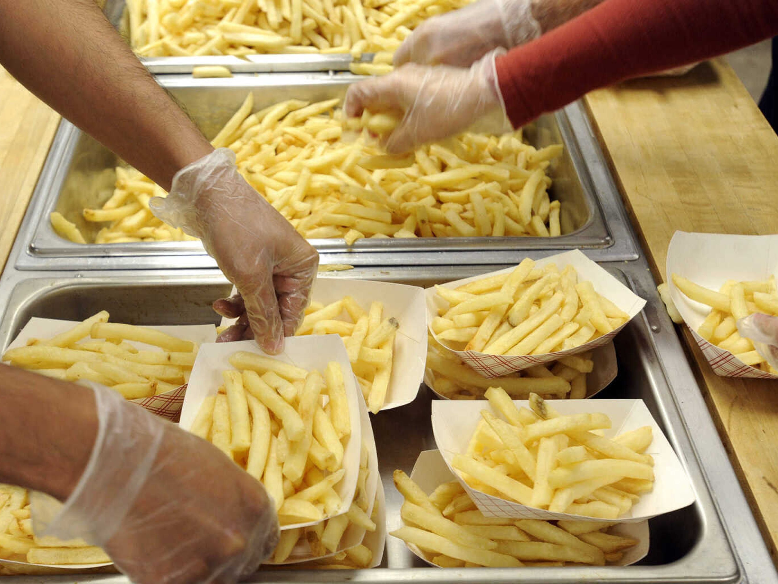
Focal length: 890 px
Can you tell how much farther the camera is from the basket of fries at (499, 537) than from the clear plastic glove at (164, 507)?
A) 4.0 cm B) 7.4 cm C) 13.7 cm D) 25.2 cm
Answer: C)
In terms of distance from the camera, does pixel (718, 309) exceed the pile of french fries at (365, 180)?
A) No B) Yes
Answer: A)
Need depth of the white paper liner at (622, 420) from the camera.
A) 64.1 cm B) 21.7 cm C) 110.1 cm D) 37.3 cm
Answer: A)
